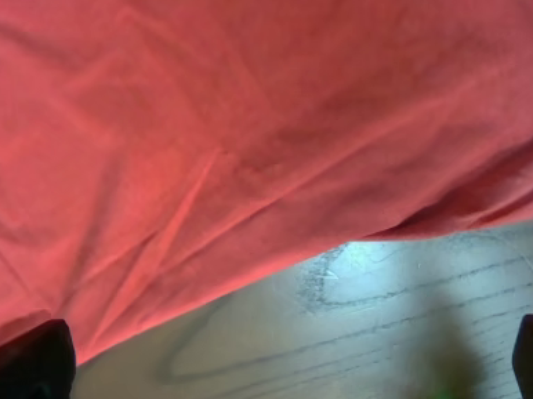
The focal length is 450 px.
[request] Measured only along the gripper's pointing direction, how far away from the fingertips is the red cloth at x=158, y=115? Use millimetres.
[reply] 169
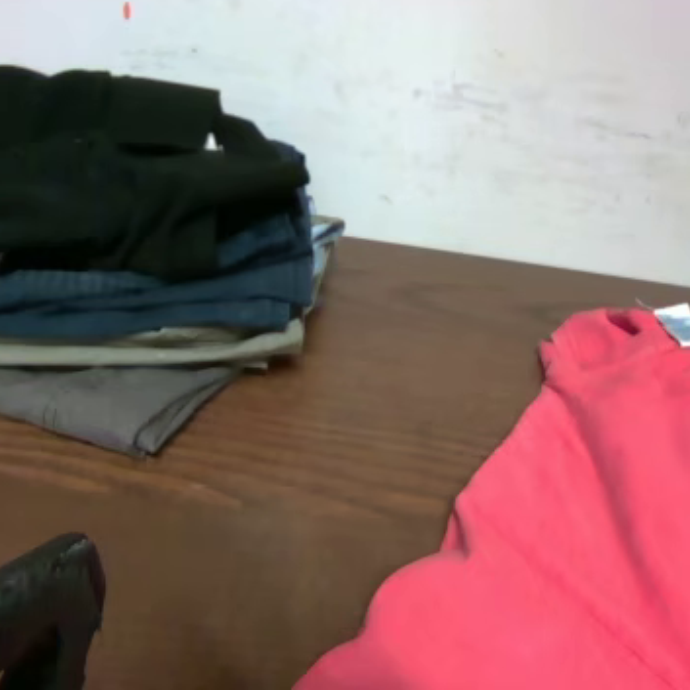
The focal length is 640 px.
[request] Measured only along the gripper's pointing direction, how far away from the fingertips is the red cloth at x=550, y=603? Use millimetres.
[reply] 135
